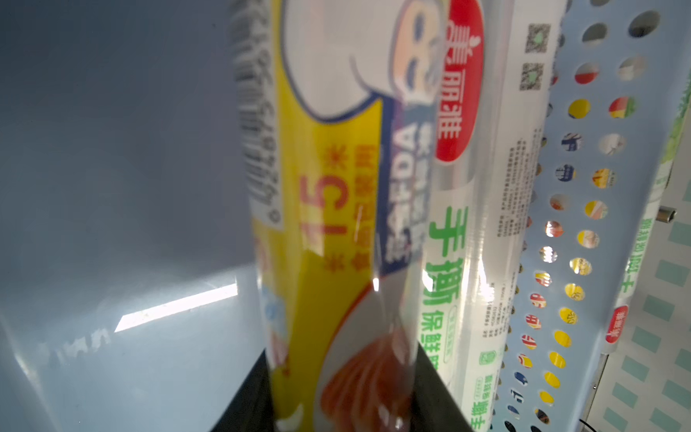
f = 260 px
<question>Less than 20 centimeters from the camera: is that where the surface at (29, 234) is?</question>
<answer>Yes</answer>
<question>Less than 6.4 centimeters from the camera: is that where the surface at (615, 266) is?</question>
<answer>No</answer>
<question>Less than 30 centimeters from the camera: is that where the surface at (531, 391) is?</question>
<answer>Yes</answer>
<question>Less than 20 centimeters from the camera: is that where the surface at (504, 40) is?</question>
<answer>Yes</answer>
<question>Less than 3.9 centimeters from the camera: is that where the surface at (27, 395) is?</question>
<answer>No</answer>
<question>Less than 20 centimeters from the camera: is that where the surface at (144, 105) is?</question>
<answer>Yes</answer>
